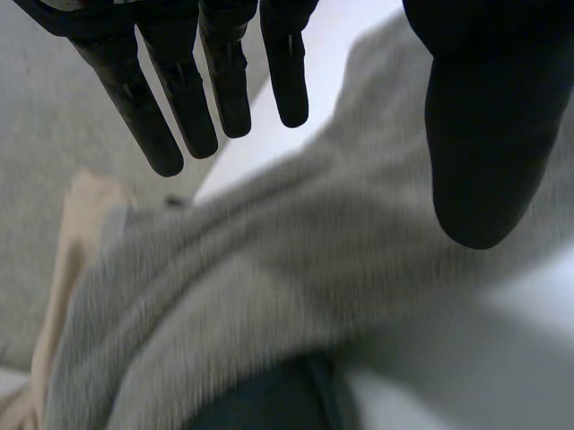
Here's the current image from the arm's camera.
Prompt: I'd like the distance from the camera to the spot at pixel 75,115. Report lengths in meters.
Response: around 0.566 meters

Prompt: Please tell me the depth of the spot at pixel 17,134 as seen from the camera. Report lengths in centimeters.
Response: around 53.3 centimeters

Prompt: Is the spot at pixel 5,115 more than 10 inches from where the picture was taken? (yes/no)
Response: yes

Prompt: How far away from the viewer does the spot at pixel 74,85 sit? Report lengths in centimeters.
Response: around 55.8 centimeters

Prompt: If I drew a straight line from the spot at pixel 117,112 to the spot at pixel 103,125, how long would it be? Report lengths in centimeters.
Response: around 3.2 centimeters

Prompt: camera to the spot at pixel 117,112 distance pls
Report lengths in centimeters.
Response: around 59.5 centimeters

